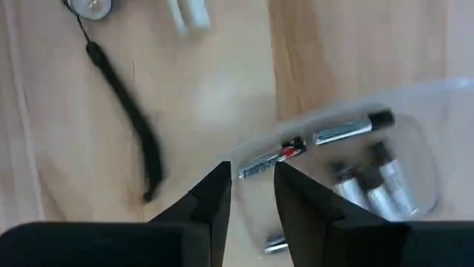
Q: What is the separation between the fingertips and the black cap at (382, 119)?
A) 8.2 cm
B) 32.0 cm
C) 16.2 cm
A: A) 8.2 cm
